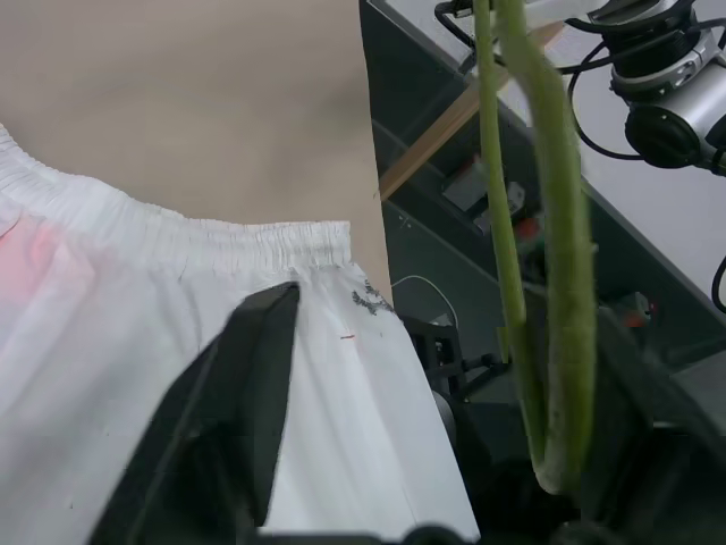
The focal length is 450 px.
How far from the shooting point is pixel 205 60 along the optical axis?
0.314m

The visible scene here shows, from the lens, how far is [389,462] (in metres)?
0.224

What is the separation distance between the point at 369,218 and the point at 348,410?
0.152 meters

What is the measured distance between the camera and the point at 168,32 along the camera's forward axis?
0.307 meters

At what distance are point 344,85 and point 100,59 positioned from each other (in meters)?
0.200

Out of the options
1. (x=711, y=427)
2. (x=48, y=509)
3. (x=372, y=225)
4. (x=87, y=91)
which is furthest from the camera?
(x=372, y=225)

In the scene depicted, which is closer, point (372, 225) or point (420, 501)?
point (420, 501)

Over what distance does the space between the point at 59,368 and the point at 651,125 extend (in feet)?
1.397

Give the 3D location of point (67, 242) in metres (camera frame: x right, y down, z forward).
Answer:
(-0.123, -0.013, 0.188)

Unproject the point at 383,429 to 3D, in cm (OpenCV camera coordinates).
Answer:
(1.3, 8.0, 22.9)

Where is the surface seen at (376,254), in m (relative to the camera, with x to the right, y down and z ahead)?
(0.012, -0.014, 0.315)

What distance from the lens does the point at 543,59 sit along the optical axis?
0.080 meters

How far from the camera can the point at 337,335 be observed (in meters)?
0.239

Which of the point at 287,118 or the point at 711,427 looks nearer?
the point at 711,427

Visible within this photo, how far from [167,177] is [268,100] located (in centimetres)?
11.8

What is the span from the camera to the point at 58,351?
169mm

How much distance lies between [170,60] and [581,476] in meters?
0.325

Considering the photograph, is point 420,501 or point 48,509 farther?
point 420,501

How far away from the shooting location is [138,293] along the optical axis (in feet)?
0.651

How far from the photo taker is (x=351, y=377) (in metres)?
0.233

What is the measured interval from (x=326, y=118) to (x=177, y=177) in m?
0.149

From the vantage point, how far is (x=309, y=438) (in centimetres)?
21.2

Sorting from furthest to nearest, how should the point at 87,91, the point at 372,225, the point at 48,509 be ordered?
the point at 372,225, the point at 87,91, the point at 48,509
